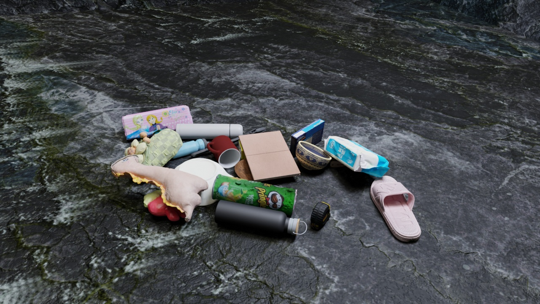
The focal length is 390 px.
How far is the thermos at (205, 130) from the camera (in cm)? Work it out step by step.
Edges: (176, 131), (242, 131)
True size parallel to the image plane ≈ 22.8 cm
Size in the image = 242 − 176 = 66 px
Depth = focal length × true size / size in the image = 390 × 22.8 / 66 = 134.7 cm
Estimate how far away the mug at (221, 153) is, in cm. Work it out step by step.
Edges: (214, 138), (234, 166)
True size parallel to the image plane ≈ 10.7 cm
Size in the image = √((234 − 214)² + (166 − 138)²) = 34 px
Depth = focal length × true size / size in the image = 390 × 10.7 / 34 = 122.7 cm
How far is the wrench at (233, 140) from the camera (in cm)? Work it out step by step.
Edges: (191, 157), (266, 128)
True size parallel to the image plane ≈ 26.6 cm
Size in the image = √((266 − 191)² + (157 − 128)²) = 80 px
Depth = focal length × true size / size in the image = 390 × 26.6 / 80 = 129.7 cm
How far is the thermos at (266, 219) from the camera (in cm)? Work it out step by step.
Edges: (215, 210), (307, 227)
True size parallel to the image plane ≈ 23.7 cm
Size in the image = √((307 − 215)² + (227 − 210)²) = 94 px
Depth = focal length × true size / size in the image = 390 × 23.7 / 94 = 98.3 cm
